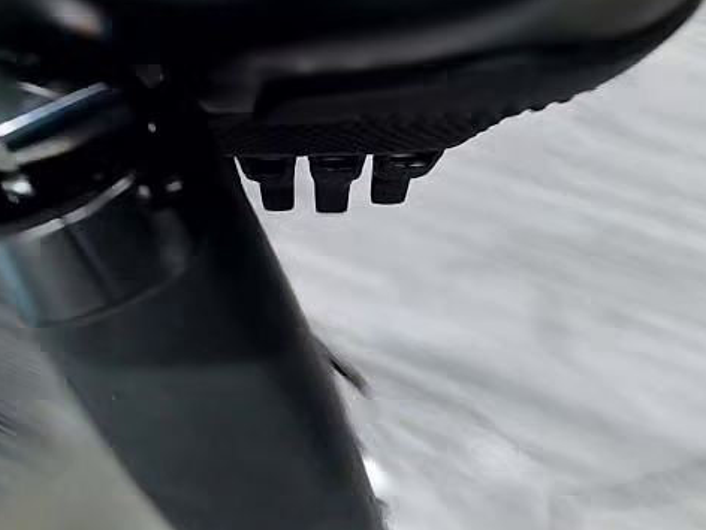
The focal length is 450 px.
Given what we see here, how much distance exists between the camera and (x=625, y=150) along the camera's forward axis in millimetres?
659

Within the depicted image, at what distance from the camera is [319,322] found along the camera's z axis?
63.8cm

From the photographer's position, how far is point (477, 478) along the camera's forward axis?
1.955ft

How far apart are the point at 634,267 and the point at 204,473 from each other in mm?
686

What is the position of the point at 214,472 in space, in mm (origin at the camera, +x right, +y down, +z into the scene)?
(-22, 33, 69)

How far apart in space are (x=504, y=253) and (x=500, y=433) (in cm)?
23.8

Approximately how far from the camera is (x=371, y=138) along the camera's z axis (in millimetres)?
78

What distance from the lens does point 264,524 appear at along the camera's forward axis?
0.262ft

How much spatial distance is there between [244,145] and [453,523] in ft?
2.107

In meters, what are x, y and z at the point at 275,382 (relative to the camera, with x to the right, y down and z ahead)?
(-0.011, 0.017, 0.062)

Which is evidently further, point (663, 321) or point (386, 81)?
point (663, 321)

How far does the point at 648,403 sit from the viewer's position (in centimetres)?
60.7

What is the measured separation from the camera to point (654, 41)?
0.220 ft

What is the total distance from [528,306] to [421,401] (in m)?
0.191

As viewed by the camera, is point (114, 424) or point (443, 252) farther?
point (443, 252)

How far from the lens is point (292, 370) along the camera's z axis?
0.064 m

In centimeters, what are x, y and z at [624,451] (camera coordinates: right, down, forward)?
(33.7, 23.5, 59.7)

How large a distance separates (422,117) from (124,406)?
5.9 centimetres

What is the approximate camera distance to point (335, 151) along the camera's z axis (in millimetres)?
81

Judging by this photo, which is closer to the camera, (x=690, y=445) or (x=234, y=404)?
(x=234, y=404)

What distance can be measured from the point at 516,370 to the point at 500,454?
0.363ft
